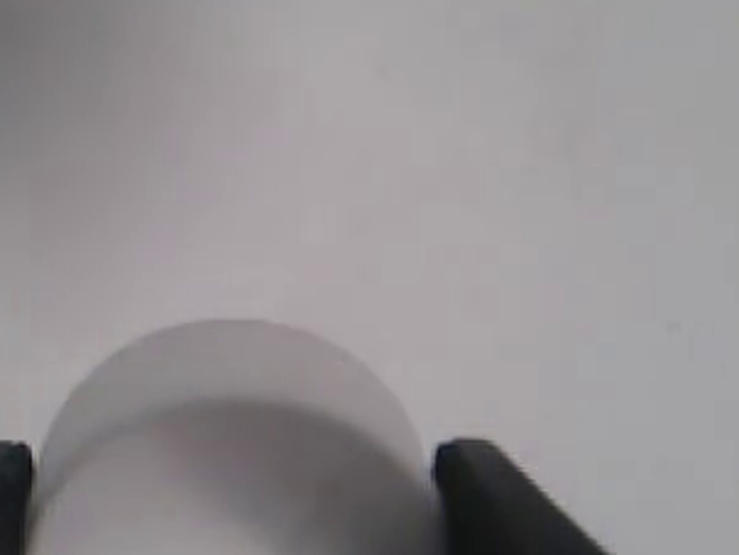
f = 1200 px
From where the picture was taken, the spot at (258, 118) is about 163 mm away.
From the viewpoint of this photo, the spot at (497, 52) is 177 mm away.
Looking through the camera, the spot at (605, 59) is about 184 mm away.
